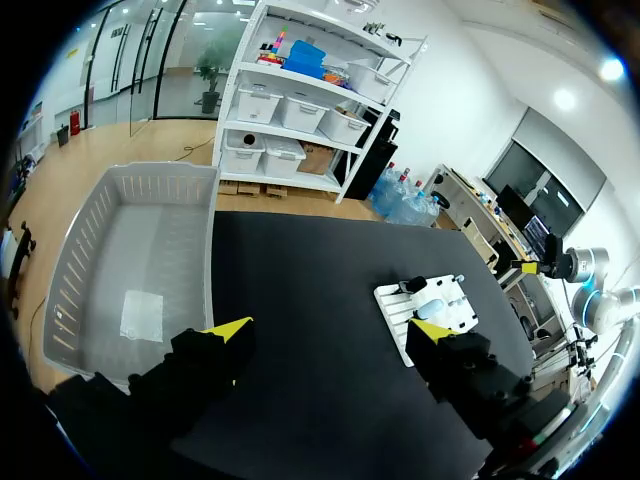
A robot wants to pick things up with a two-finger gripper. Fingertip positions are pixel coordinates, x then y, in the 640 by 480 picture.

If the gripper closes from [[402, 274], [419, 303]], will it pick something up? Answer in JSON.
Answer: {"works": true}

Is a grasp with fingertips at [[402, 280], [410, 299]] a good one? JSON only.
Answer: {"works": true}

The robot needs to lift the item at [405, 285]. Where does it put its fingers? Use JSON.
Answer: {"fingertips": [[400, 280], [411, 300]]}

